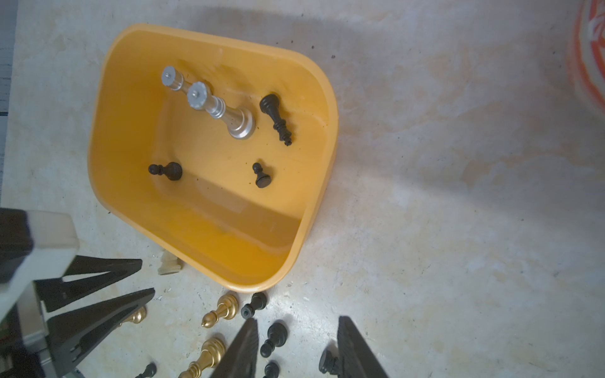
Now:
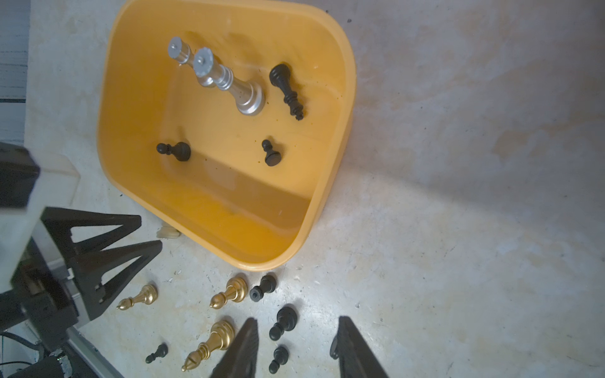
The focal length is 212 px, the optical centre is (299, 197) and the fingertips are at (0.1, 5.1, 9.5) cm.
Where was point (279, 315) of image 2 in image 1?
[270, 331]
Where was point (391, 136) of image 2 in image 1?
[373, 162]
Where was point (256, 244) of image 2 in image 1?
[247, 265]
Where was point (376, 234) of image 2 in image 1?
[360, 252]
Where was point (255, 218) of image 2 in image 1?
[246, 237]
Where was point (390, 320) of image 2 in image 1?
[374, 334]
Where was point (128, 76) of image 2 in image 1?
[121, 100]
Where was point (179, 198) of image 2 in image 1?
[169, 218]
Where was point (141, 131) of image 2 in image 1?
[132, 152]
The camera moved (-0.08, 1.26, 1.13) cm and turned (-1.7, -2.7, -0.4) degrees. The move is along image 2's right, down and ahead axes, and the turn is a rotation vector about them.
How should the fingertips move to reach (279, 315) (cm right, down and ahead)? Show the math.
In image 1: (270, 331)
Lens distortion: small
With the camera's turn undone = (270, 331) rotated by (1.7, 2.7, 0.4) degrees = (280, 322)
Disparity in y = 322 - 315 = 7 px, too small to triangulate
Depth ~ 20.7 cm
Right of the camera ~ -1.9 cm
Down from the camera ~ 10.7 cm
Offset = (right, down, depth) - fingertips = (-1.9, 10.7, 20.7) - (0.1, 5.1, 9.5) = (-2.0, 5.6, 11.2) cm
Between the fingers? no
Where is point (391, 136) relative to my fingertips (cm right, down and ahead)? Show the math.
In image 1: (373, 162)
Lens distortion: small
With the camera's turn undone = (373, 162) rotated by (1.7, 2.7, 0.4) degrees = (385, 155)
Disparity in y = 155 - 136 = 19 px
Pixels from centre = 155 - 197 = -42 px
Depth = (focal length * move down - pixels from centre * move ahead) / disparity = (212 * 1.26 - (-42) * 1.13) / 19 = (267.12 - (-47.46)) / 19 = 314.58 / 19 = 16.6 cm
Right of the camera ~ 7.2 cm
Down from the camera ~ -4.5 cm
Offset = (right, down, depth) - fingertips = (7.2, -4.5, 16.6) - (0.1, 5.1, 9.5) = (7.1, -9.6, 7.1) cm
Between the fingers? no
